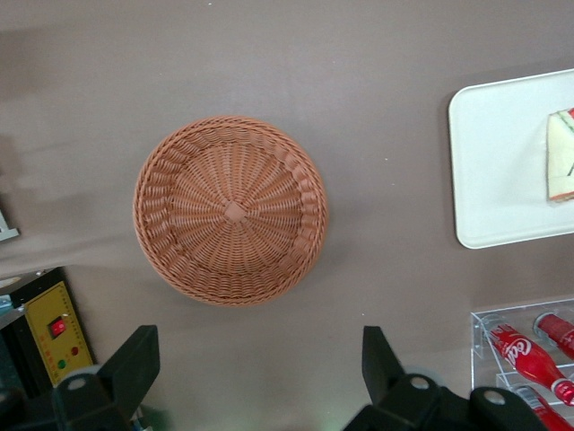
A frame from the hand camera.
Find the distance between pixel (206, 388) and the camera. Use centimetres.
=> 65.2 cm, roughly.
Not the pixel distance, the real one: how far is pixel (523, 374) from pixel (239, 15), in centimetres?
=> It's about 69.0 cm.
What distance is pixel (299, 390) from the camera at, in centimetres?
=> Somewhere near 65.7 cm.
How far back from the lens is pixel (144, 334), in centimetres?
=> Around 13.6 cm.
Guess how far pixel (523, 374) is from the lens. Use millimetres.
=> Close to 524 mm.
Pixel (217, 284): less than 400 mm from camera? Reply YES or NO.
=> NO
